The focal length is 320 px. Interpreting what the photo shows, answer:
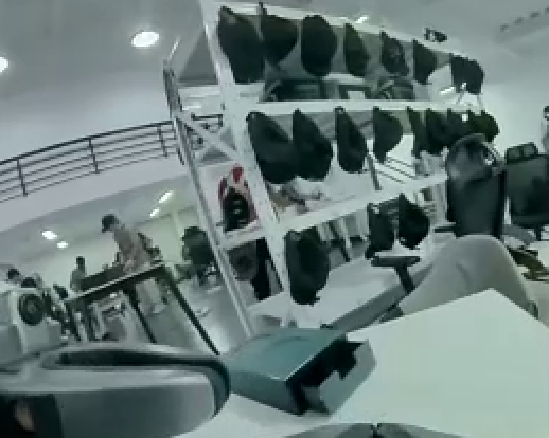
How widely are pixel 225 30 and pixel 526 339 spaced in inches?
49.75

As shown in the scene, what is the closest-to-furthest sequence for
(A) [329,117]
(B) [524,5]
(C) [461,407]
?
(C) [461,407], (A) [329,117], (B) [524,5]

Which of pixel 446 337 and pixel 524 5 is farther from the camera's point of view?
pixel 524 5

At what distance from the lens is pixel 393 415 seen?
0.344m

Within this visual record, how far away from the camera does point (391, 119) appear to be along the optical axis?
4.517 ft

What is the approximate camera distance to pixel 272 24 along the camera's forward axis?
118.0cm

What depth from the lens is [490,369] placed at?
342mm

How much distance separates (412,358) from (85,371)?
487 mm

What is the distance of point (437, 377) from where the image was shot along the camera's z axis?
1.251 feet

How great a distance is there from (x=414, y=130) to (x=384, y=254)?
0.665 m

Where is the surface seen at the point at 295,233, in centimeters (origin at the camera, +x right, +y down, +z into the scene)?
(7.1, 5.0, 111.8)

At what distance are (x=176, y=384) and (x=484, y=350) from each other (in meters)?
0.471

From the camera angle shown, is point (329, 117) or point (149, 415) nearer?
point (149, 415)

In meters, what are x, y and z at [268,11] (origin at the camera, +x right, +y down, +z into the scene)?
(-0.063, -0.814, 1.218)

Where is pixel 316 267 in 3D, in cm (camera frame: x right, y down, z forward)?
(14.0, 16.4, 108.2)

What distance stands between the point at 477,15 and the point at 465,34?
41.9 centimetres

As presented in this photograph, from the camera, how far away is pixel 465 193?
100.6cm

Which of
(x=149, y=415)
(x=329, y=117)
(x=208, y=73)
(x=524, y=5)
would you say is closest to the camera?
(x=149, y=415)

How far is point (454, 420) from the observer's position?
285 mm

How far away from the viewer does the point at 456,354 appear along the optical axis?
415mm

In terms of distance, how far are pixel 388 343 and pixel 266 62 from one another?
1089 millimetres

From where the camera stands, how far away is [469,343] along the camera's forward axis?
427 mm

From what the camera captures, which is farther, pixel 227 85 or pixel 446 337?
pixel 227 85
